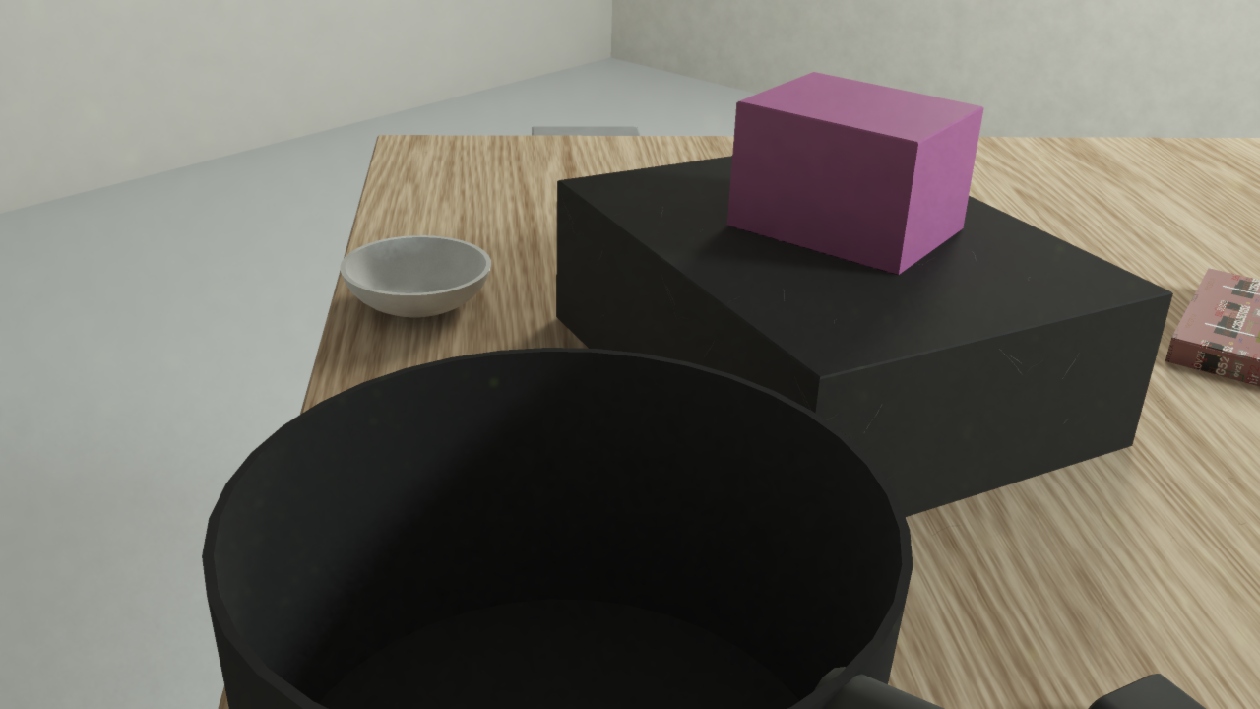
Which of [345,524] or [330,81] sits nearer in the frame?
[345,524]

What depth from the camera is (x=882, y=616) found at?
36.0 centimetres

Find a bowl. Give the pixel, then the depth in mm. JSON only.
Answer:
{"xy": [415, 274], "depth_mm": 755}

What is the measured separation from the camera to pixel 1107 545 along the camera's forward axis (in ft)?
1.765

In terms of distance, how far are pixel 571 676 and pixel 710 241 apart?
0.807 ft

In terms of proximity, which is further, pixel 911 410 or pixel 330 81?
pixel 330 81

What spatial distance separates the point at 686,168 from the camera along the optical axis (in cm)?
70.5

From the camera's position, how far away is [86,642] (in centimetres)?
166.6

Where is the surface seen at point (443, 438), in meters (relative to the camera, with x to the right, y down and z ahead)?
(-0.068, 0.031, 0.438)

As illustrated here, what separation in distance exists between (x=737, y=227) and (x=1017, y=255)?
0.461ft

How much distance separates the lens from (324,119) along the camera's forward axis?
369.4 centimetres

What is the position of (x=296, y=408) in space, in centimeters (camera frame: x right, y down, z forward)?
(-61.8, 10.0, 224.1)

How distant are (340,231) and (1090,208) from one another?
2346 millimetres

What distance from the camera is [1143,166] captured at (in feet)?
3.325

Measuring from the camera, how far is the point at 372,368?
65.8 cm

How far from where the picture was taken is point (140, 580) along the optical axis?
178.8 centimetres

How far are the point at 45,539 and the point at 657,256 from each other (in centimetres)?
160.7

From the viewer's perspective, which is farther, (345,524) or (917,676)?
(917,676)
